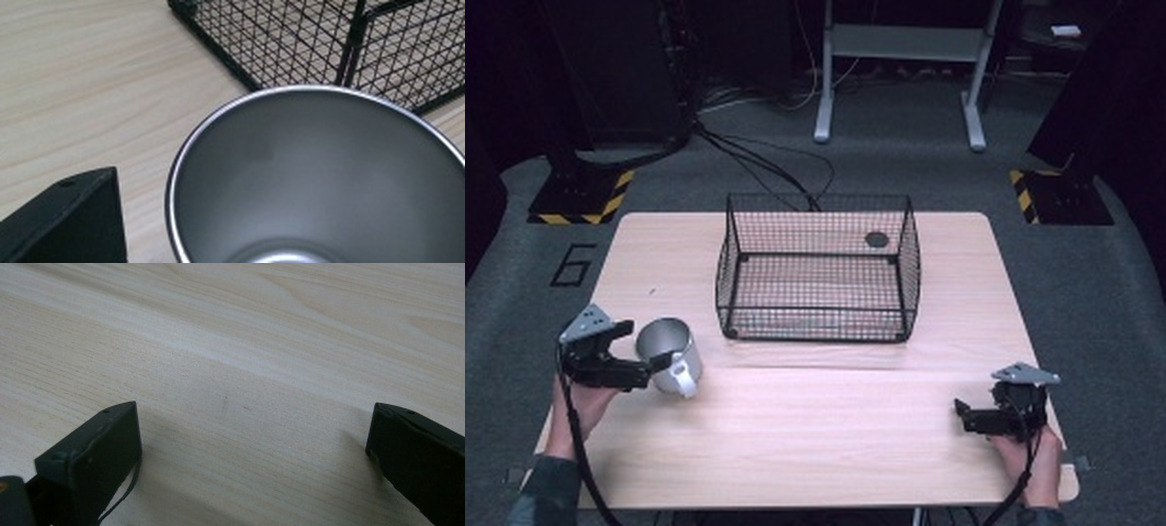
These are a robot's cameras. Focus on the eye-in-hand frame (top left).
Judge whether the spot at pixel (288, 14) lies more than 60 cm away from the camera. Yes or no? no
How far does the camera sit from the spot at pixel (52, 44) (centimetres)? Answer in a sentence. The spot at pixel (52, 44) lies at roughly 31.8 cm from the camera.
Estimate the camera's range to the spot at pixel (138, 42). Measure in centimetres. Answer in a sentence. The camera's distance to the spot at pixel (138, 42) comes out to 32.2 cm.
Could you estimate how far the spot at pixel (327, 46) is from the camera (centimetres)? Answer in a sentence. The camera sees the spot at pixel (327, 46) at a depth of 32.4 cm.
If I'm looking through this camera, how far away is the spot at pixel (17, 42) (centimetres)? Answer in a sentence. From where the picture was taken, the spot at pixel (17, 42) is about 31.9 cm away.
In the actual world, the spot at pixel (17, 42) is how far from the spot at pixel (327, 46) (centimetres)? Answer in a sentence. The distance of the spot at pixel (17, 42) from the spot at pixel (327, 46) is about 22.7 cm.
